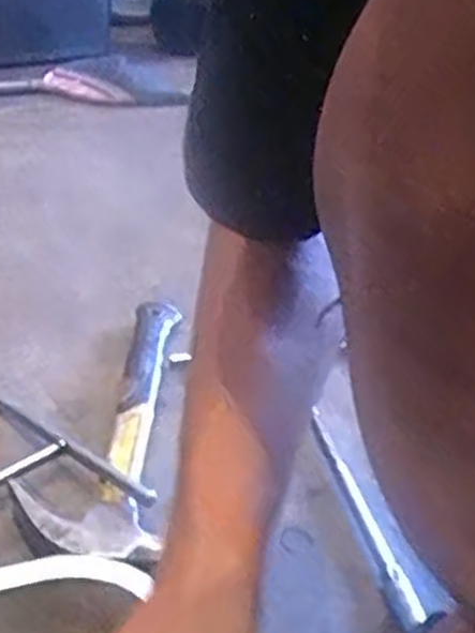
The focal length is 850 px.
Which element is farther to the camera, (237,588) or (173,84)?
(173,84)

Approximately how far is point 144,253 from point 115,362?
0.851 ft

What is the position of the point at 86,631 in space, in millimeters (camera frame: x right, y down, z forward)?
(-75, 154, 431)

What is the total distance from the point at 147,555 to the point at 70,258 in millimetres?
496

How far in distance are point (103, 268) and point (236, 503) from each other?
24.50 inches

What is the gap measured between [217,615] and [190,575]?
0.055ft

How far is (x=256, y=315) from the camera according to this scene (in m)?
0.387

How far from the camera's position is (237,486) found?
33.4 cm

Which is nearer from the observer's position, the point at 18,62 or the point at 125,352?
the point at 125,352

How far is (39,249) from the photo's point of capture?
0.955 meters

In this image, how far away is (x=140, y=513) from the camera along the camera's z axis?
1.773ft

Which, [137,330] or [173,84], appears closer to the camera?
[137,330]

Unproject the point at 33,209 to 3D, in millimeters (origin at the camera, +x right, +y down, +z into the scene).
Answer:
(-268, -141, 1097)

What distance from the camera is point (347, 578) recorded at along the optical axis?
1.761 ft

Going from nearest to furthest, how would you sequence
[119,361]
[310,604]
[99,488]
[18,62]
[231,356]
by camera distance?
[231,356] → [310,604] → [99,488] → [119,361] → [18,62]

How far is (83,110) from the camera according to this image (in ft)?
4.920

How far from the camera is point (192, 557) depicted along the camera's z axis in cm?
31.8

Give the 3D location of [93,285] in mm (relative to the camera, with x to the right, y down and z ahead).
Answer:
(-151, -33, 885)

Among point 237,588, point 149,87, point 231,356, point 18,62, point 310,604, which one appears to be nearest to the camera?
point 237,588

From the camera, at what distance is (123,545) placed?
50.8 cm

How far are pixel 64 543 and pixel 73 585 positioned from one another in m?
0.086

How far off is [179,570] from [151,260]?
25.83 inches

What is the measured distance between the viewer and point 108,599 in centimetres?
42.9
